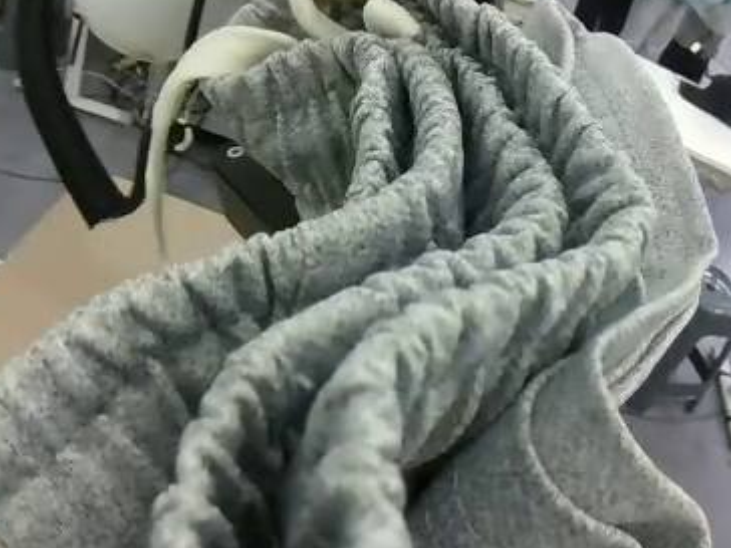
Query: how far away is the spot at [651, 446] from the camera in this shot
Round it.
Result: 2.06 metres
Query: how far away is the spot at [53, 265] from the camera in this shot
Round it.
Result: 0.71 metres
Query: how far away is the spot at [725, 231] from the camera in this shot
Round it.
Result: 3.37 metres
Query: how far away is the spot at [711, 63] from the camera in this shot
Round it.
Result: 3.88 metres
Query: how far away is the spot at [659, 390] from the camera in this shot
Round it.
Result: 2.14 metres
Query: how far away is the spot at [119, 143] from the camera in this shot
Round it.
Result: 2.46 metres
